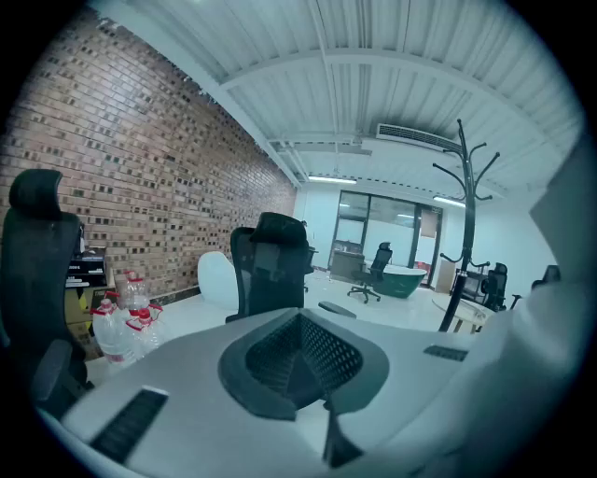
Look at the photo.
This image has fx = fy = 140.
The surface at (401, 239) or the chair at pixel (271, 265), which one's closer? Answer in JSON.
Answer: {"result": "chair at pixel (271, 265)"}
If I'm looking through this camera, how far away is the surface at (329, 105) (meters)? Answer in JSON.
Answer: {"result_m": 2.037}
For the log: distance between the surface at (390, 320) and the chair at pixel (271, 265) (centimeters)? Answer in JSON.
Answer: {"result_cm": 258.8}
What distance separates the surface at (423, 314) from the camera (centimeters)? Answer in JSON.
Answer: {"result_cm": 231.8}
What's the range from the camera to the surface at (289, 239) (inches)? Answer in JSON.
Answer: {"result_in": 39.5}
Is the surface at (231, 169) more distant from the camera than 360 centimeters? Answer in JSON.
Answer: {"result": false}
